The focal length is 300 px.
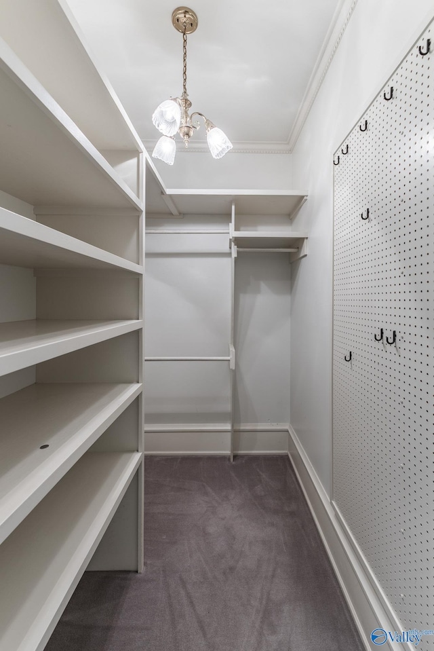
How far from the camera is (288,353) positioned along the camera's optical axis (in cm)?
269

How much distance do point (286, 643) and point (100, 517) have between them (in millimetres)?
906

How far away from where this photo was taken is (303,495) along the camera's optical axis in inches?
81.3

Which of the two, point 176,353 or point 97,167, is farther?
point 176,353

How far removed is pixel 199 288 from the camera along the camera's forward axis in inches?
104

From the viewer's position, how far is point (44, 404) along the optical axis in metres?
1.14

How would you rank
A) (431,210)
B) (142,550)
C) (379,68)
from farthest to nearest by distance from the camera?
(142,550) > (379,68) > (431,210)

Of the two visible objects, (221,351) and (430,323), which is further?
(221,351)

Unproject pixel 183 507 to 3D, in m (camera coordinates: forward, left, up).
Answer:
(1.96, 0.22, -1.18)

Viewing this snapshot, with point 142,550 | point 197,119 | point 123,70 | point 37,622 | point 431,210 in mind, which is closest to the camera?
point 37,622

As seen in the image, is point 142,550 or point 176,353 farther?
point 176,353

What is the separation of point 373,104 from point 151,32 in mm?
1156

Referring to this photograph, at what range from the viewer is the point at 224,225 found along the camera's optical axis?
8.56 feet

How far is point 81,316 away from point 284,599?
5.13 feet

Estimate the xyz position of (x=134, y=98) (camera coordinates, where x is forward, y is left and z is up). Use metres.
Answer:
(2.00, 0.55, 1.50)

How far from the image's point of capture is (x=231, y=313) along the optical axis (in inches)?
95.6

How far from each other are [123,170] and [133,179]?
6cm

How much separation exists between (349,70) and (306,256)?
1.00 m

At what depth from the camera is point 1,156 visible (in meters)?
0.88

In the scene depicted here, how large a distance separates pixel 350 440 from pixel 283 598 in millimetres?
772

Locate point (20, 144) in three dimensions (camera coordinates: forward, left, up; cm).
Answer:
(83, 54, 50)

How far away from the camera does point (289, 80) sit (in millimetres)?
1799

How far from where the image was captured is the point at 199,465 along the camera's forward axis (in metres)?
2.49
